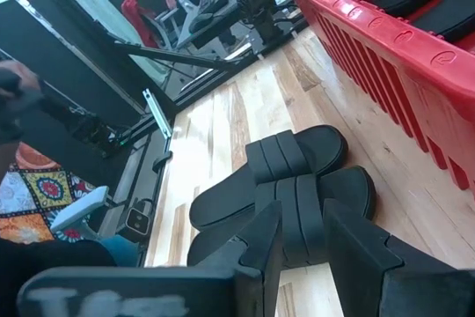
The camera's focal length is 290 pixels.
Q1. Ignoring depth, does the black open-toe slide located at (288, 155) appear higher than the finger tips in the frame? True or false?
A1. True.

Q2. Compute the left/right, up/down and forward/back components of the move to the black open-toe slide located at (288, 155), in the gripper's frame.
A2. Right by 0.005m, down by 0.073m, forward by 0.263m.

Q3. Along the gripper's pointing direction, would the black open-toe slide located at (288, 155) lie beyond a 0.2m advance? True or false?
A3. True.

